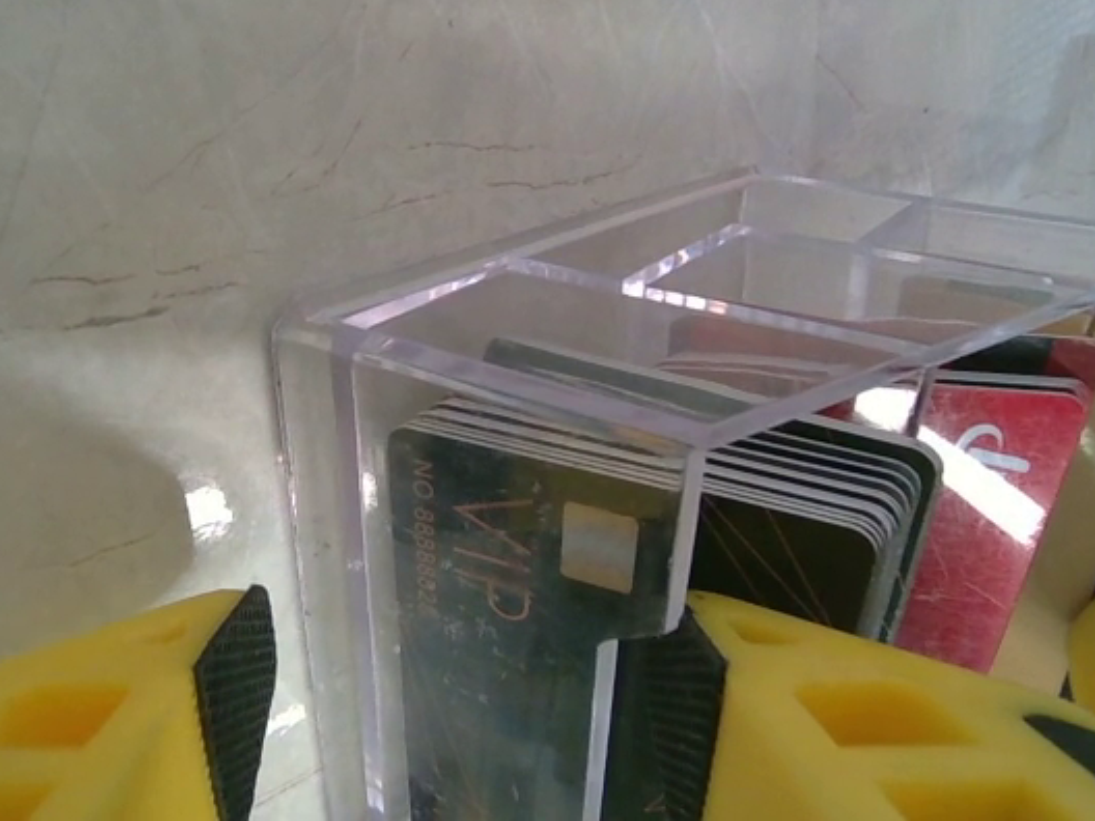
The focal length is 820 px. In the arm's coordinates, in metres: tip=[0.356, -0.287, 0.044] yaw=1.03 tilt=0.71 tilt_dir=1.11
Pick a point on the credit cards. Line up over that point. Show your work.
Credit cards: pixel (525, 552)
Going straight down, the gripper lands at: (375, 565)
Error right in the image ≈ 0.007 m
Error up in the image ≈ 0.010 m
Image right, in the arm's axes = (cos(yaw), sin(yaw)) = (cos(1.03), sin(1.03)) = (0.515, 0.857)
Image up, in the arm's axes = (-sin(yaw), cos(yaw)) = (-0.857, 0.515)
Move = error right * image right + error up * image up = 0.007 * (0.515, 0.857) + 0.010 * (-0.857, 0.515) = (-0.005, 0.011) m
New position = tip + move = (0.356, -0.287) + (-0.005, 0.011) = (0.351, -0.276) m
Distance to move = sqrt((-0.005)^2 + 0.011^2) = 0.012 m
Already lined up (within 0.02 m)? 0.012 < 0.02, so yes
